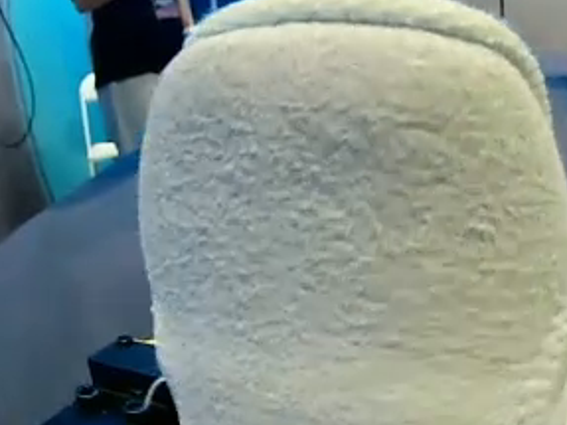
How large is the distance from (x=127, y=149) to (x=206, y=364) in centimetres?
128.5

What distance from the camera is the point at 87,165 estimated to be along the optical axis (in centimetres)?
226.0

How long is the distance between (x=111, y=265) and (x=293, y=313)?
235 mm

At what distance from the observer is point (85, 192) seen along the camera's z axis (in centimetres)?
38.1

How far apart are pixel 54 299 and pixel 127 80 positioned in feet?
3.51

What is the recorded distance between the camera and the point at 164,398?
78 mm

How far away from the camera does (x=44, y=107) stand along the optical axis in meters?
2.01

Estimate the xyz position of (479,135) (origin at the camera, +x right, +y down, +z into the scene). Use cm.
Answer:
(2.1, -0.8, 4.1)

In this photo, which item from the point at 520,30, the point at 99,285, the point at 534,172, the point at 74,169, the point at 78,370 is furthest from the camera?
the point at 74,169

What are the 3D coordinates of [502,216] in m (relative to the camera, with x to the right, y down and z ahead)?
(0.024, 0.001, 0.042)

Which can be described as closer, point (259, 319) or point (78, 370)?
point (259, 319)

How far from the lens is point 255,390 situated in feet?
0.17

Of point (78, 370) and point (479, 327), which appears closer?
point (479, 327)

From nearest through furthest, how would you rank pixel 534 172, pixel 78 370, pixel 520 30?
1. pixel 534 172
2. pixel 78 370
3. pixel 520 30

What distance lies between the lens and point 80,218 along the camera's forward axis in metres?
0.33

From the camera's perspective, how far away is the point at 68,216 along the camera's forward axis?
1.106 feet

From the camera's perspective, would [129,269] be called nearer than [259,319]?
No

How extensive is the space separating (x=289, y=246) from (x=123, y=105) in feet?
4.16

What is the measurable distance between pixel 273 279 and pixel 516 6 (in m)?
1.89

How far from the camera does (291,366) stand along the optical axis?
1.93 inches

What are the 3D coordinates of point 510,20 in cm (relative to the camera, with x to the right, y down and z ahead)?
(94.6, -83.3, 145.7)

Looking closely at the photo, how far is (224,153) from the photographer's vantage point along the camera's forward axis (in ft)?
0.16
